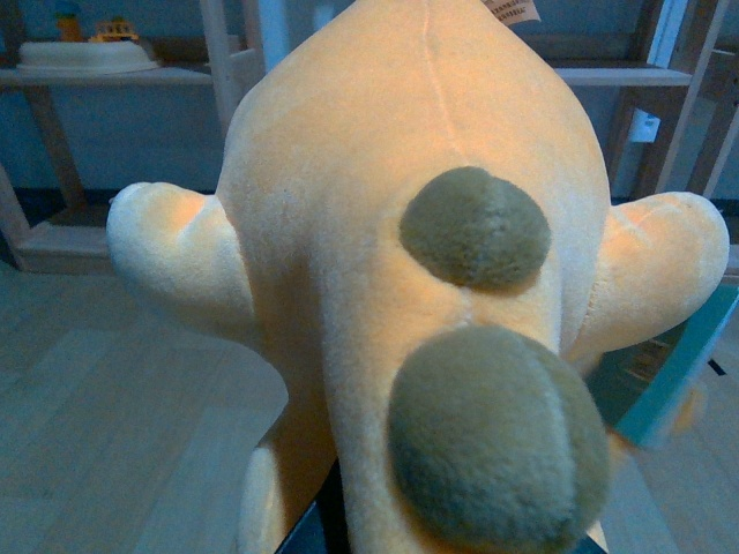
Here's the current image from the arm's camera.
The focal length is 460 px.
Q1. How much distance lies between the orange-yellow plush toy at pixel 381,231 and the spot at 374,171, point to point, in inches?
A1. 0.7 in

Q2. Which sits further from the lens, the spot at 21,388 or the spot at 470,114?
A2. the spot at 21,388

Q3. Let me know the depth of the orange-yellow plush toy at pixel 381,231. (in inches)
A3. 2.7 in

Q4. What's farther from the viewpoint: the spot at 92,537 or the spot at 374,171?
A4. the spot at 92,537

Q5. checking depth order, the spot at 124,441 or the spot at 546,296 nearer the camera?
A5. the spot at 546,296

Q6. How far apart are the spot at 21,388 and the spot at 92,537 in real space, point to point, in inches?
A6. 15.6 in

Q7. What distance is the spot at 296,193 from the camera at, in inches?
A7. 3.7 in

